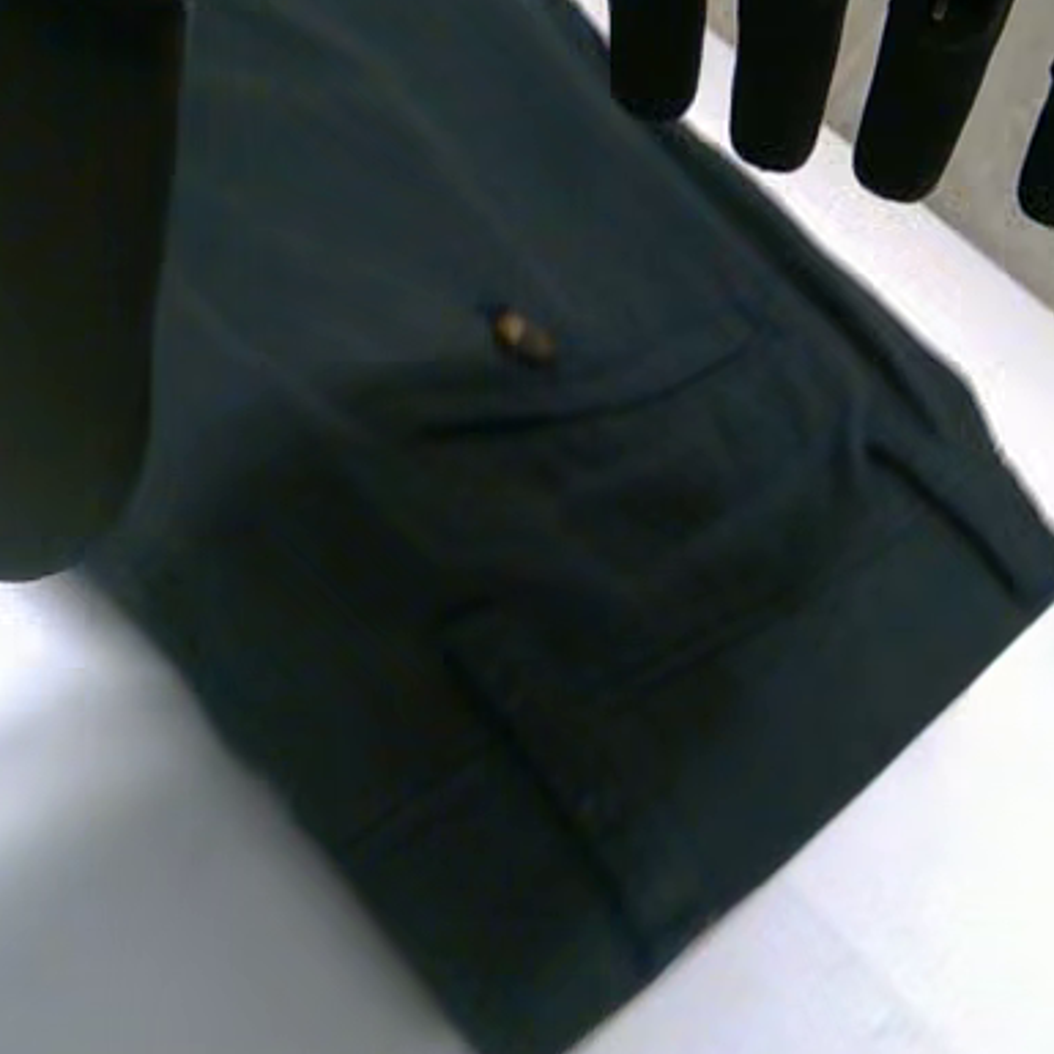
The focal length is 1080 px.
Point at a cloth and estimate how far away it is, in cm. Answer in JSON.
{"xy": [565, 532], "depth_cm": 20.7}
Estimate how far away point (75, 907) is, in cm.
14.4
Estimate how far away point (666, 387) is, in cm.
25.2
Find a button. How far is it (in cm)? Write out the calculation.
Pixel: (521, 340)
Opposite edges: (494, 320), (553, 359)
Size in pixels = √((553 - 494)² + (359 - 320)²) = 71 px
Physical size ≈ 1.6 cm
Depth = focal length × physical size / size in pixels = 1080 × 1.6 / 71 = 24.3 cm
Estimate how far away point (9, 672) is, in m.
0.158
